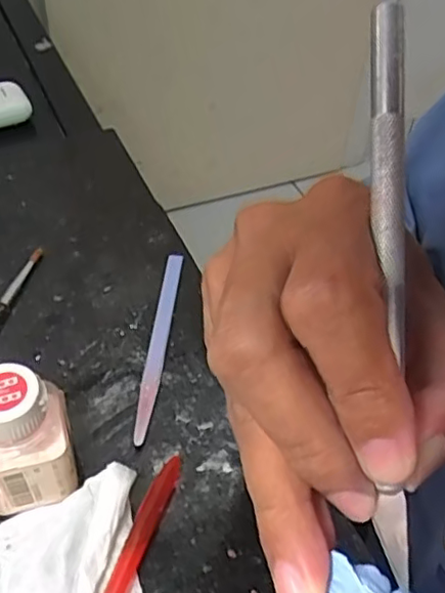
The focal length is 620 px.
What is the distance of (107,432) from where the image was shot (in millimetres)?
321

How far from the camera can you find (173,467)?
30.1 centimetres

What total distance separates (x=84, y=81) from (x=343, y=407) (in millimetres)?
1206

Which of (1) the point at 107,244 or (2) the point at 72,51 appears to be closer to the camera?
(1) the point at 107,244

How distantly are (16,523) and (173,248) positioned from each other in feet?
0.655

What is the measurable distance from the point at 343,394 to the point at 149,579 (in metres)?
0.180

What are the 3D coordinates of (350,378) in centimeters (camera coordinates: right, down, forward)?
(2.8, 1.8, 13.4)

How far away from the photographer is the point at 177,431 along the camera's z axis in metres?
0.323

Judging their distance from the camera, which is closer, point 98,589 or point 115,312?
point 98,589

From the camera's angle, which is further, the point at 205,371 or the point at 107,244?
the point at 107,244

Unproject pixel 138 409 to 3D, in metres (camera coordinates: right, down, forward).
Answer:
(-0.044, 0.059, 0.327)

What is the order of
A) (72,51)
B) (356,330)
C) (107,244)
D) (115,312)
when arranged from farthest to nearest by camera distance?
1. (72,51)
2. (107,244)
3. (115,312)
4. (356,330)

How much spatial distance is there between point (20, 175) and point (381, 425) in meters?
0.390

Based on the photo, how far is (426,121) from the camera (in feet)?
1.203

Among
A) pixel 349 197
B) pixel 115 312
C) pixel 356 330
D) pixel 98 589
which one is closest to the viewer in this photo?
pixel 356 330

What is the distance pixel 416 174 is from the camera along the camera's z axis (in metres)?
0.373

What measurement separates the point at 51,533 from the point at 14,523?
0.065 feet

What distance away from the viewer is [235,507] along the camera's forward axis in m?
0.297

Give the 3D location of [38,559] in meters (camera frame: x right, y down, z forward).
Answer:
(-0.080, 0.114, 0.268)

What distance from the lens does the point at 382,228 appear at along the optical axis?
14.8 cm

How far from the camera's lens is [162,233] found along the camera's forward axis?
0.423 meters

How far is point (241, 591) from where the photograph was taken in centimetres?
27.1

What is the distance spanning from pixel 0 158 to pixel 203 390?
26.9 centimetres
